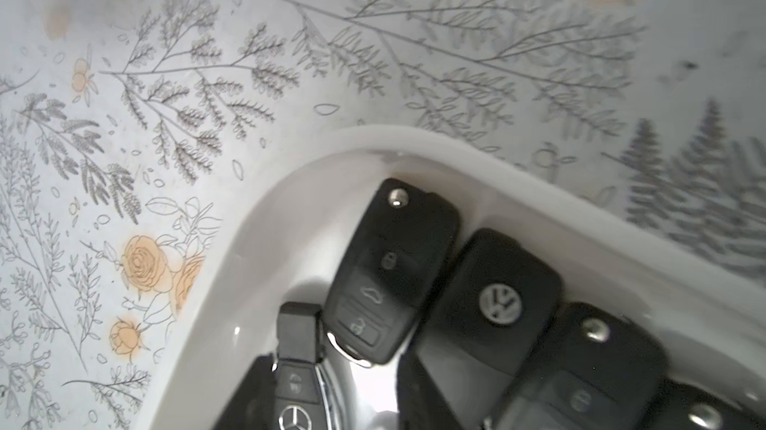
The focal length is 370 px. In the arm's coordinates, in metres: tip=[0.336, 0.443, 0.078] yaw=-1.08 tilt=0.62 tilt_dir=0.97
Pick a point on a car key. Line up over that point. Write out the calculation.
Car key: at (391, 264)
Where the gripper would land: (372, 323)
Offset right in the image ≈ 0.008 m
Offset up in the image ≈ 0.021 m
Image right, in the arm's axes = (cos(yaw), sin(yaw)) = (cos(-1.08), sin(-1.08)) = (0.471, -0.882)
Image up, in the arm's axes = (-sin(yaw), cos(yaw)) = (0.882, 0.471)
Move = offset right × image right + offset up × image up = 0.008 × (0.471, -0.882) + 0.021 × (0.882, 0.471) = (0.022, 0.003) m
Goal = tip + move = (0.336, 0.443) + (0.022, 0.003) = (0.358, 0.446) m
Distance to move = √(0.022² + 0.003²) = 0.022 m
Already lined up (within 0.02 m)? 0.022 ≥ 0.02, so no
